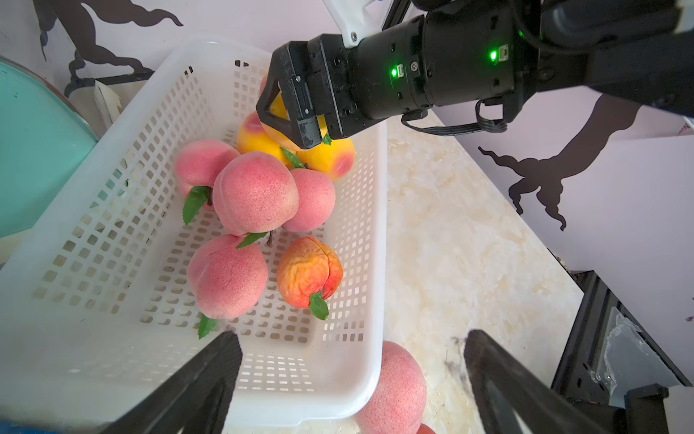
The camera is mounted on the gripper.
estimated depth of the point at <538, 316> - 434 millimetres
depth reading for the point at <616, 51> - 102 millimetres
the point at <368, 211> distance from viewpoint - 293 millimetres
